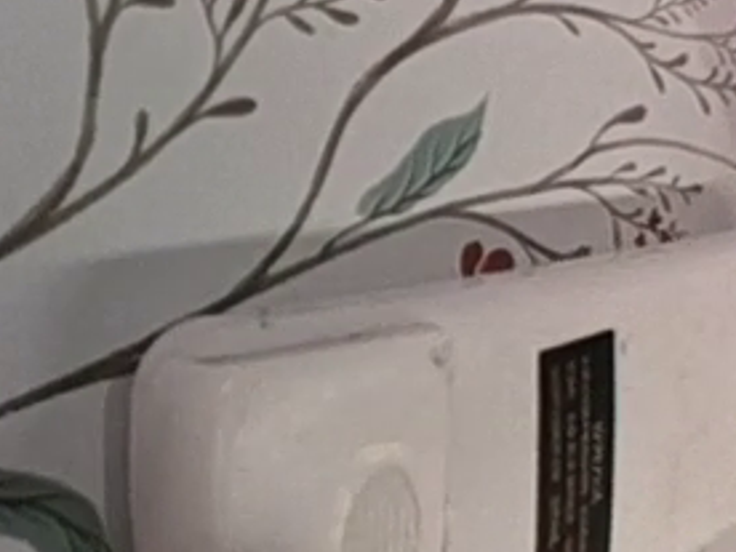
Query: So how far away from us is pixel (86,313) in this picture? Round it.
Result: 0.10m
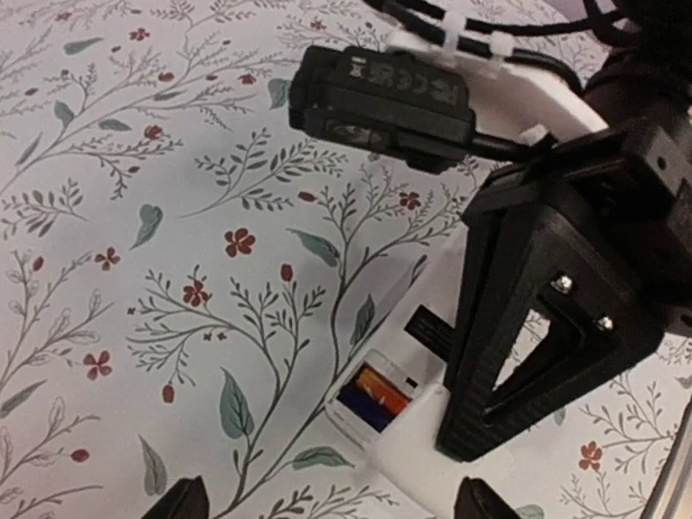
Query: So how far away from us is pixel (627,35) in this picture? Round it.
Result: 0.14m
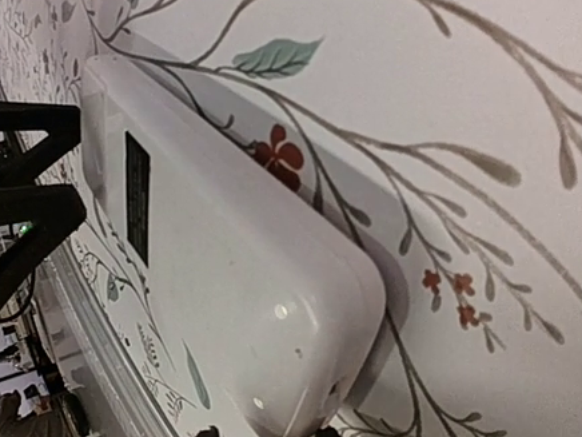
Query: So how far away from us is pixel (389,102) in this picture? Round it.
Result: 0.07m
